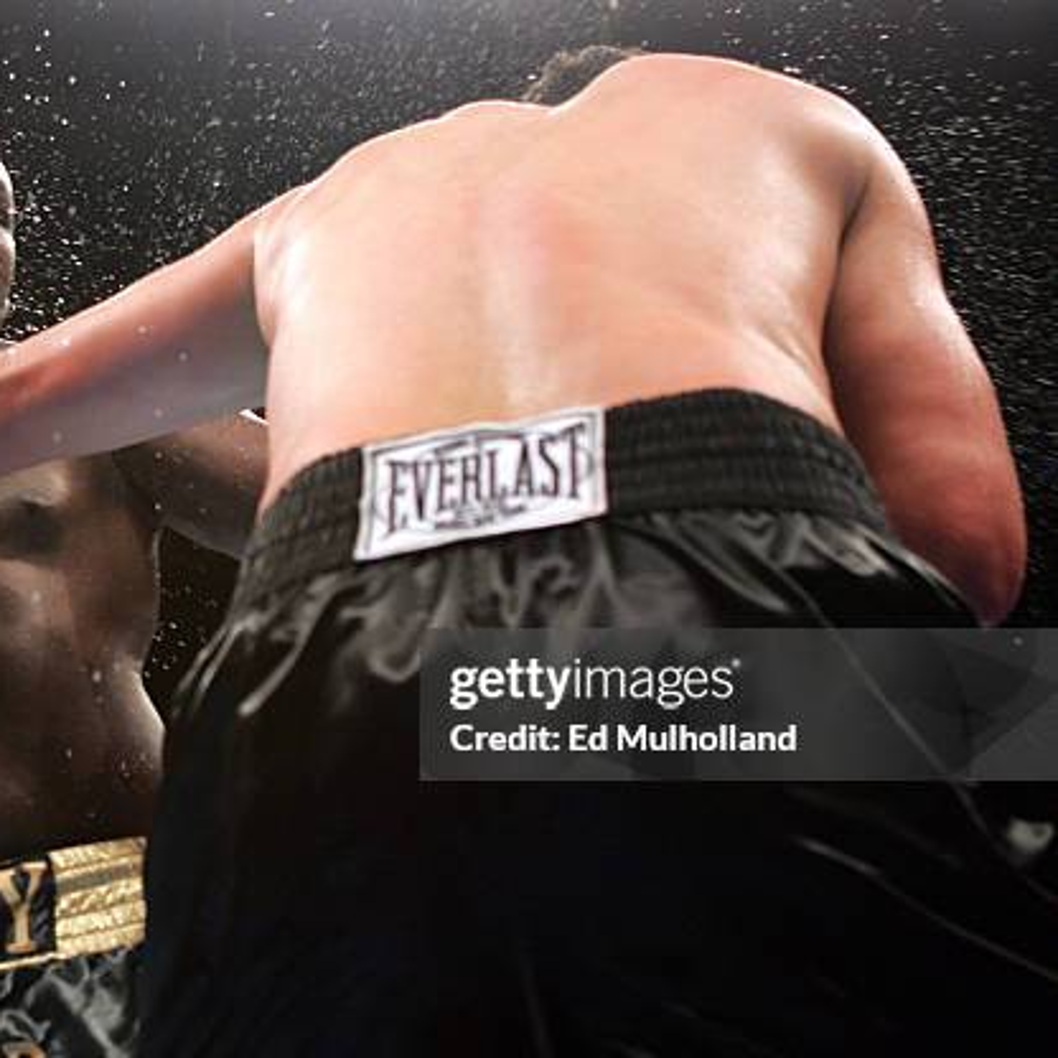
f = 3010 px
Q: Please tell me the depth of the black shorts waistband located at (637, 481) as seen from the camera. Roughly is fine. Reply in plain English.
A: It's about 1.8 metres away.
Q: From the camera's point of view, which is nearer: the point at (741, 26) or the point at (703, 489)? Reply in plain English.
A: That would be the point at (703, 489).
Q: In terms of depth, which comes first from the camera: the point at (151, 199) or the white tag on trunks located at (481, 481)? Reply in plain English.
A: The white tag on trunks located at (481, 481), I think.
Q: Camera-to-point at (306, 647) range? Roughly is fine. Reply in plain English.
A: 1.8 metres from the camera.
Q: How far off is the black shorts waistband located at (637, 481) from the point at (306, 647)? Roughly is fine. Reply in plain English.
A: The distance is about 0.2 metres.
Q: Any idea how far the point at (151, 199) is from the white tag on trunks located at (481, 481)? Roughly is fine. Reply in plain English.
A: 1.4 metres
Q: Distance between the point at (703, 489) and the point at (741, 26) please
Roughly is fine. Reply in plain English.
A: I'd say 1.2 metres.
